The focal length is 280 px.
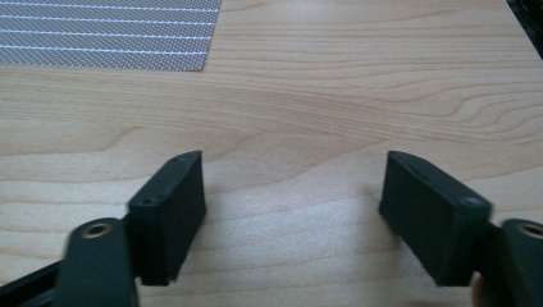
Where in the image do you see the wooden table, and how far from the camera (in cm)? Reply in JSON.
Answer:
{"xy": [359, 90], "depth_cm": 13.7}

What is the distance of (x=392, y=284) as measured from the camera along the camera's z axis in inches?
3.71

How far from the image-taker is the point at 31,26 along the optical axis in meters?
0.159

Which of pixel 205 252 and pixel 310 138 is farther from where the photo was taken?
pixel 310 138

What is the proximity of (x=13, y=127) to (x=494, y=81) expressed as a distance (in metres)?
0.233

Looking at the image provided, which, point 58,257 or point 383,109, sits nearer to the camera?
point 58,257

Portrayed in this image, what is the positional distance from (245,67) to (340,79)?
0.049 meters

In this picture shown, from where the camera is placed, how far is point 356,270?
3.80 inches

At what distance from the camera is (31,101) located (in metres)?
0.133

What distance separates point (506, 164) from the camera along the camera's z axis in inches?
4.61

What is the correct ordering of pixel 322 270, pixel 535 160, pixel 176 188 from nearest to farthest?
1. pixel 176 188
2. pixel 322 270
3. pixel 535 160

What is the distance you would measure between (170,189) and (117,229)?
1.4cm

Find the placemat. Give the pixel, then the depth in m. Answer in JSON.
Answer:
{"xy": [109, 31], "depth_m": 0.158}

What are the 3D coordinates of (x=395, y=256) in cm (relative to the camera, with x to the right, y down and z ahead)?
(4.5, 3.7, 9.9)

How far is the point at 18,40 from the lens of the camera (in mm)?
153

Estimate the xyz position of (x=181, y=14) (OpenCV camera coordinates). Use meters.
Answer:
(-0.053, -0.084, 0.165)

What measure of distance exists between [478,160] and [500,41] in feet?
0.283

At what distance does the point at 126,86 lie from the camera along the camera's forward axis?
0.138m

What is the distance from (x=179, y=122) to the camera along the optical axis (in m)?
0.128
